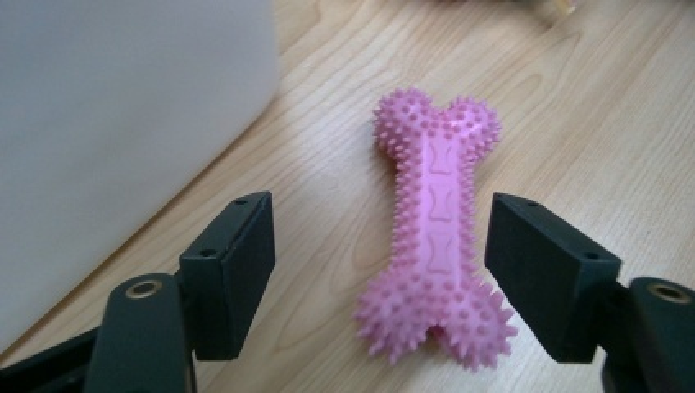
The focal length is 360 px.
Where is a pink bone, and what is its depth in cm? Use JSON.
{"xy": [436, 238], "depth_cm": 13.4}
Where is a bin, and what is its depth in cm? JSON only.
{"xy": [123, 123], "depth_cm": 10.6}
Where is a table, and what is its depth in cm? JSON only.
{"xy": [605, 123], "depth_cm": 19.3}
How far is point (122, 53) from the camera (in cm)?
9.1
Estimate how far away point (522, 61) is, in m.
0.21
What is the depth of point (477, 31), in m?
0.21
